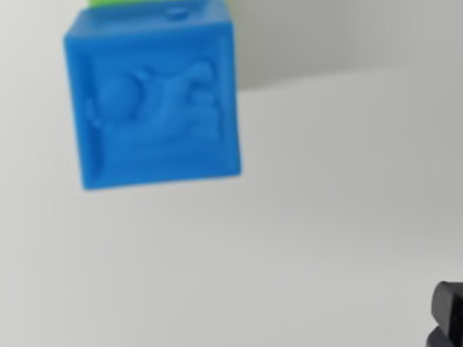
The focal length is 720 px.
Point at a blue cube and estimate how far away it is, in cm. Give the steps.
Pixel: (152, 69)
Edge pixels: (73, 99), (235, 84)
Apparent size = sqrt((235 - 73)^2 + (99 - 84)^2) = 163 px
True size: about 5.2 cm
Depth = focal length * true size / apparent size = 720 * 5.2 / 163 = 23.0 cm
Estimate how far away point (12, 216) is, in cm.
35.7
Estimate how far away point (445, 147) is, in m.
0.34
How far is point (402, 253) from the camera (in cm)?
36.1
